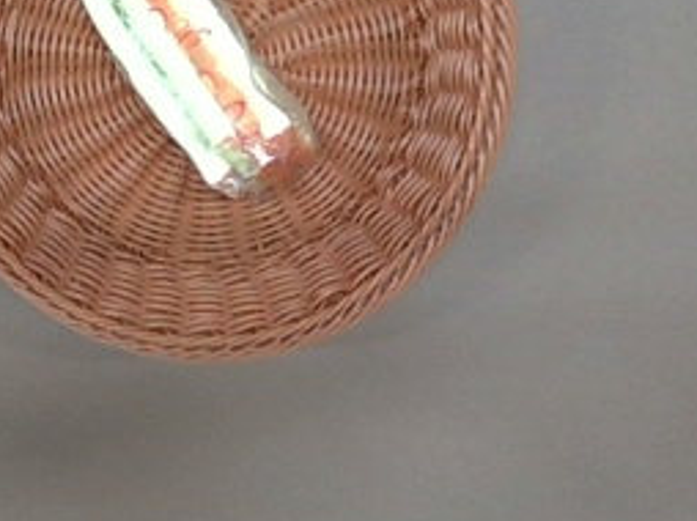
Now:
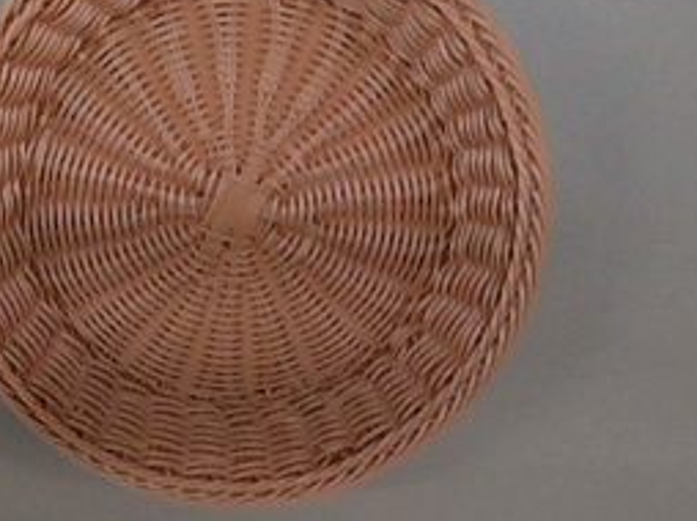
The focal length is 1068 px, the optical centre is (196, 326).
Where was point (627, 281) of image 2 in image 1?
[608, 98]
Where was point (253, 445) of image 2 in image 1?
[250, 299]
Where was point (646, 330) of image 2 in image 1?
[633, 146]
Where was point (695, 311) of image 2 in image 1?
[681, 121]
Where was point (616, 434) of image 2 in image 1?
[614, 257]
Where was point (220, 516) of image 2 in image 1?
[230, 381]
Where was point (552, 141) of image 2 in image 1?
out of view
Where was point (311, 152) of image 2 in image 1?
out of view
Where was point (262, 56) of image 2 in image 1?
out of view
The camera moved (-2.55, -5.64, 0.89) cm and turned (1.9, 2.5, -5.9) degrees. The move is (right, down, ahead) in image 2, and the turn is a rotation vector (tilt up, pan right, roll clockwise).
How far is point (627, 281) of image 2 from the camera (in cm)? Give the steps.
Same point in image 1: (608, 98)
Lens distortion: small
Corrected for the turn = (608, 98) rotated by (-1.9, -2.5, 5.9) degrees = (572, 178)
Parallax in y = 178 − 281 = -103 px
Pixels from centre = 178 − 326 = -148 px
Depth = (focal length × move down − pixels from centre × move ahead) / parallax = (1068 × (-5.64) − (-148) × 0.89) / (-103) = (-6023.52 − (-131.72)) / (-103) = -5891.8 / (-103) = 57.2 cm
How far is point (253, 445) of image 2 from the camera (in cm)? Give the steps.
Same point in image 1: (250, 299)
Lens distortion: small
Corrected for the turn = (250, 299) rotated by (-1.9, -2.5, 5.9) degrees = (204, 338)
Parallax in y = 338 − 445 = -107 px
Pixels from centre = 338 − 326 = 12 px
Depth = (focal length × move down − pixels from centre × move ahead) / parallax = (1068 × (-5.64) − 12 × 0.89) / (-107) = (-6023.52 − 10.68) / (-107) = -6034.2 / (-107) = 56.4 cm
